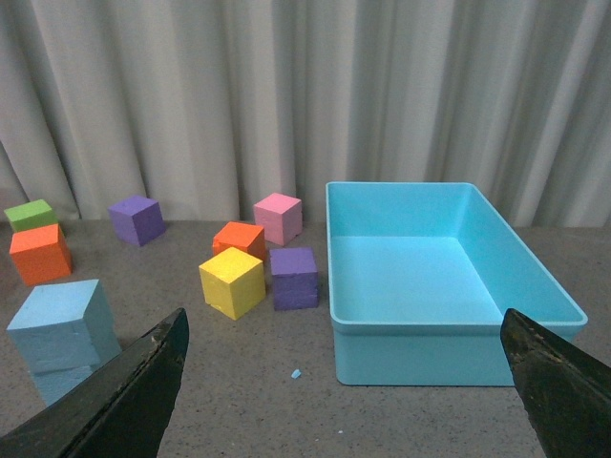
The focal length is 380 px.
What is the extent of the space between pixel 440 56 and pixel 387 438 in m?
0.54

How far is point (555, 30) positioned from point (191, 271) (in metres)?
0.68

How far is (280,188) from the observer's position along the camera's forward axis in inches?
27.38

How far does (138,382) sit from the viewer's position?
7.5 cm

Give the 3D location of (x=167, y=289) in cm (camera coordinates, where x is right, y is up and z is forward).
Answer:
(-20.0, -8.1, 54.9)

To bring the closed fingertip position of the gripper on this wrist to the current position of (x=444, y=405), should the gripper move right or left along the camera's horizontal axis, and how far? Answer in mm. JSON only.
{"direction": "right", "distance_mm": 132}

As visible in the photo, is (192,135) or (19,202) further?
(19,202)

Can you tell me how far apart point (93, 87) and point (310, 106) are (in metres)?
0.35

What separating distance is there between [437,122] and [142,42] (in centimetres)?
49.5

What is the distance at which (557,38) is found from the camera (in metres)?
0.59

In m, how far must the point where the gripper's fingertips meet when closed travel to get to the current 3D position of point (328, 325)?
0.39

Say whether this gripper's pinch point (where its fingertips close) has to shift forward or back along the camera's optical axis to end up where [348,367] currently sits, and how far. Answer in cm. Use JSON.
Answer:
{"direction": "forward", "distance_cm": 28.3}

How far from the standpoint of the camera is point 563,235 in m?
0.68

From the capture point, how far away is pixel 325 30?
597mm

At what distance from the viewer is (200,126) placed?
2.089 feet

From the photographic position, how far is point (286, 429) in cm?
36.1

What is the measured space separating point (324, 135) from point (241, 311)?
1.161 feet

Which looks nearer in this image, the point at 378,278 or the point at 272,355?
the point at 272,355

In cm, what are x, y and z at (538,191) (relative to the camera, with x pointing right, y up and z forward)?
(43.0, 7.9, 69.6)

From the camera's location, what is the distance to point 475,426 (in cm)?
36.0

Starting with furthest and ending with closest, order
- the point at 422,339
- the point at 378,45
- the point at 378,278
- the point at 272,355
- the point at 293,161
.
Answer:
the point at 293,161, the point at 378,45, the point at 378,278, the point at 272,355, the point at 422,339

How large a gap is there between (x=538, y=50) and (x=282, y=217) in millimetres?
493

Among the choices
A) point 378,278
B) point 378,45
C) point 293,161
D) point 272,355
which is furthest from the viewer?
point 293,161

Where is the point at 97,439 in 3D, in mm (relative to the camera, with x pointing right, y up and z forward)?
(-35, -35, 64)

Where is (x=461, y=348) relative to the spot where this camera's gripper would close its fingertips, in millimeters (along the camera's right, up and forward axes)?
(140, -87, 259)

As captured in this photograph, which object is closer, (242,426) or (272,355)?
(242,426)

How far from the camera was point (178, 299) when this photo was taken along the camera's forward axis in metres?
0.53
